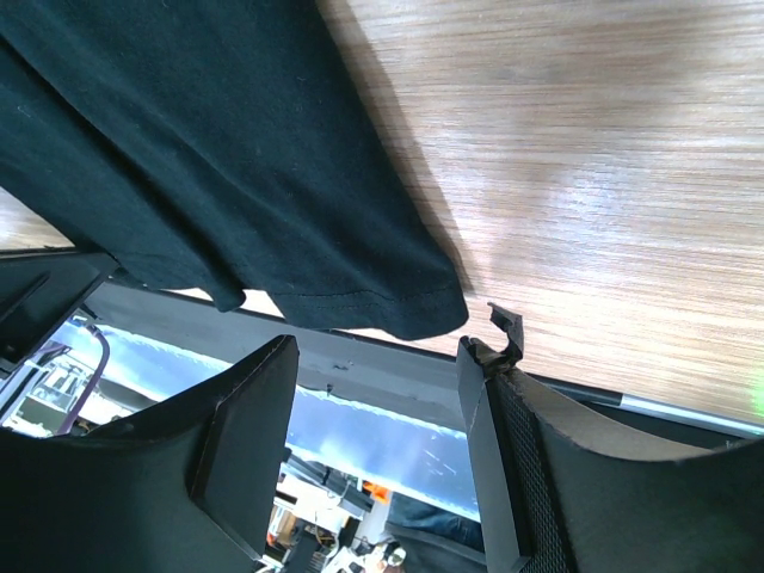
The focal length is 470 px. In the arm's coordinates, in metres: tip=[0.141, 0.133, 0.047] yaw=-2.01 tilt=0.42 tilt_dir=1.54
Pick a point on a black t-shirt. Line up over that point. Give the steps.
Black t-shirt: pixel (215, 143)
Spot straight below the gripper: (409, 266)
Error right in the picture ≈ -0.068 m
Error up in the picture ≈ 0.033 m
Picture right, in the arm's axes = (cos(yaw), sin(yaw)) = (cos(-2.01), sin(-2.01)) = (-0.425, -0.905)
Picture up, in the arm's axes = (-sin(yaw), cos(yaw)) = (0.905, -0.425)
Move = error right · picture right + error up · picture up = -0.068 · (-0.425, -0.905) + 0.033 · (0.905, -0.425) = (0.059, 0.048) m
Goal = tip + move = (0.141, 0.133) + (0.059, 0.048) = (0.200, 0.181) m
Distance to move = √(0.059² + 0.048²) = 0.076 m
Lined up already (within 0.02 m)? 0.076 ≥ 0.02, so no
